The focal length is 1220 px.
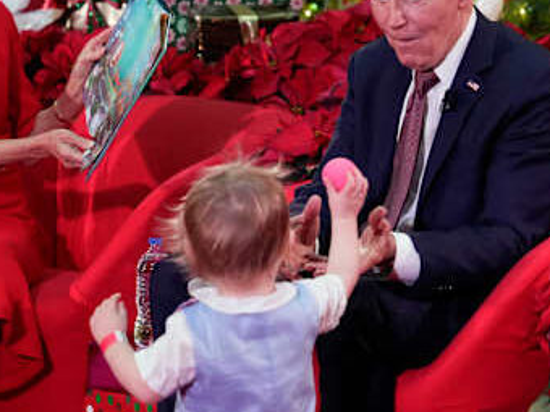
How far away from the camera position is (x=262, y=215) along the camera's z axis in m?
1.85

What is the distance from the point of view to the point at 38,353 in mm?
3023

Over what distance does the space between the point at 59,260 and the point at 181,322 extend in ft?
5.71

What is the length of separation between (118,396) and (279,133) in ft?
2.59

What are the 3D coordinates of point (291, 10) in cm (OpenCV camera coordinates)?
(7, -78, 485)

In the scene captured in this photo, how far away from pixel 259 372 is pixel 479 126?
82cm

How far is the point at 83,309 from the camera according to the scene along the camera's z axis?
3.03 metres

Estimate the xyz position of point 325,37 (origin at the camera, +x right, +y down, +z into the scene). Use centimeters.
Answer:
(15, -50, 358)

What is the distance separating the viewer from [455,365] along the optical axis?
7.57 feet

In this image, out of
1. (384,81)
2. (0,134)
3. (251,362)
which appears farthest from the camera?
(0,134)

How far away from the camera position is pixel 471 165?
2467mm

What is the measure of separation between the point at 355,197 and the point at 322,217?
63 cm

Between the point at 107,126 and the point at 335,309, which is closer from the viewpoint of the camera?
the point at 335,309

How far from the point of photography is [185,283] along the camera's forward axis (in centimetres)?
241

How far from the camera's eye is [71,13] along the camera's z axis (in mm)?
5248

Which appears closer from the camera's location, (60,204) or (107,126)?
(107,126)

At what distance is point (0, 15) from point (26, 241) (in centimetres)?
65

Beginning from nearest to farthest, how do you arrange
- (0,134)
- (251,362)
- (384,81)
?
1. (251,362)
2. (384,81)
3. (0,134)

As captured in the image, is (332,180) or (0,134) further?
(0,134)

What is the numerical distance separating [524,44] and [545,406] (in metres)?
0.79

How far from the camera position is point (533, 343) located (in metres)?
2.29

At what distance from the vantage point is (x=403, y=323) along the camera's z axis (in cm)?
239

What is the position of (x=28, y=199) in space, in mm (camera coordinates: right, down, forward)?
(-745, -20, 3696)
